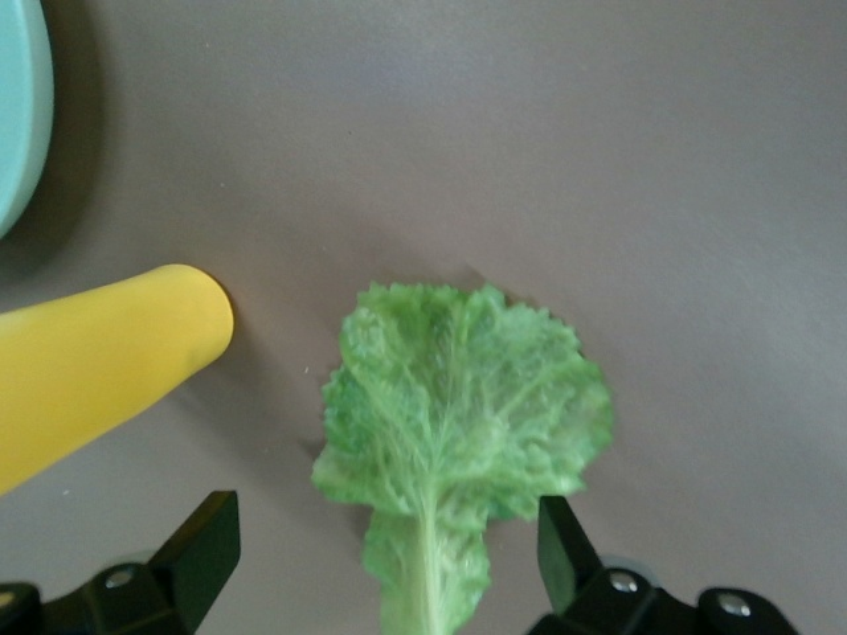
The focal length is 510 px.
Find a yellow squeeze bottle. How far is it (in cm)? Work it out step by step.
Location: (89, 357)
Opposite edges: (57, 299), (128, 419)
Size in pixels = √((128 − 57)² + (419 − 299)²) = 139 px
True size ≈ 4.5 cm
Depth = focal length × true size ÷ size in pixels = 510 × 4.5 ÷ 139 = 16.5 cm
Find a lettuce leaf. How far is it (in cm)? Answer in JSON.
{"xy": [469, 409], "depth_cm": 19.9}
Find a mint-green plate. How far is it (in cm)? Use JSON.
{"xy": [24, 45], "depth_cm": 17.9}
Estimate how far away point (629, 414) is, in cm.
20.6
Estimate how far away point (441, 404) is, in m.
0.199
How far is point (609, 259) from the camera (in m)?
0.192
